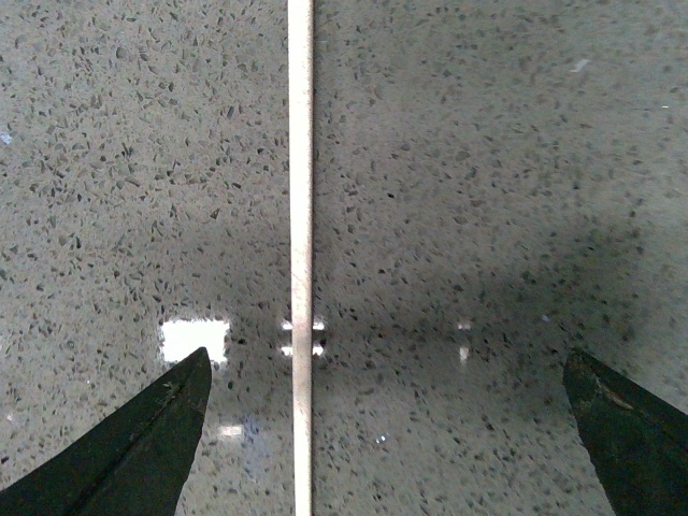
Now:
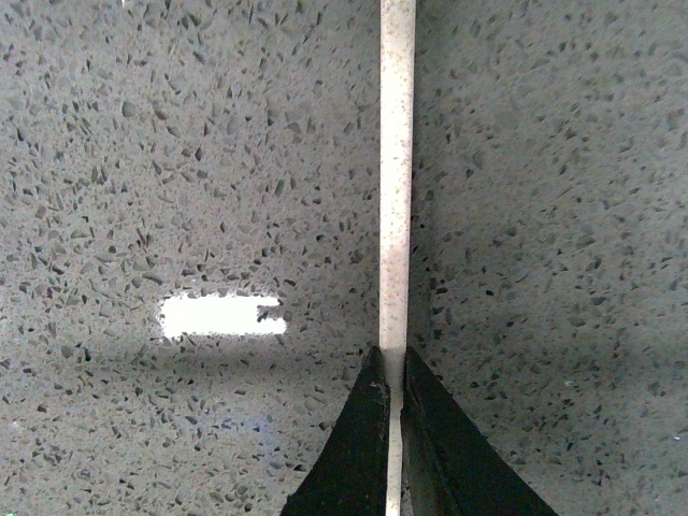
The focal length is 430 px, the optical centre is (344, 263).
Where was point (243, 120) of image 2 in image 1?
[204, 60]
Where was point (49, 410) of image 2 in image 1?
[45, 287]
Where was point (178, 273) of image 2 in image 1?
[151, 176]
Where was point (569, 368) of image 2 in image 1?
[456, 257]
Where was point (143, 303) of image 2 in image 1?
[123, 199]
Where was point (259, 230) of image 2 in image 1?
[213, 142]
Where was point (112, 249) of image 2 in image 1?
[102, 157]
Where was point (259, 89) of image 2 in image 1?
[216, 38]
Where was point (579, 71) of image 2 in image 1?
[450, 26]
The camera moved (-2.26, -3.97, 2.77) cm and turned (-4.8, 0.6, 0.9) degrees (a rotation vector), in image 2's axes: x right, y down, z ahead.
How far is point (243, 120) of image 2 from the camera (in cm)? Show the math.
Match in image 1: (204, 60)
Lens distortion: small
Corrected for the turn = (204, 60) rotated by (4.8, -0.6, -0.9) degrees = (189, 16)
Disparity in y = 16 - 120 = -104 px
Pixels from centre = 16 - 263 = -247 px
Depth = (focal length * move down - pixels from centre * move ahead) / disparity = (430 * (-3.97) - (-247) * 2.77) / (-104) = (-1707.1 - (-684.19)) / (-104) = -1022.91 / (-104) = 9.8 cm
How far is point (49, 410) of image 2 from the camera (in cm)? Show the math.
Match in image 1: (45, 287)
Lens distortion: small
Corrected for the turn = (45, 287) rotated by (4.8, -0.6, -0.9) degrees = (39, 256)
Disparity in y = 256 - 410 = -154 px
Pixels from centre = 256 - 263 = -7 px
Depth = (focal length * move down - pixels from centre * move ahead) / disparity = (430 * (-3.97) - (-7) * 2.77) / (-154) = (-1707.1 - (-19.39)) / (-154) = -1687.71 / (-154) = 11.0 cm
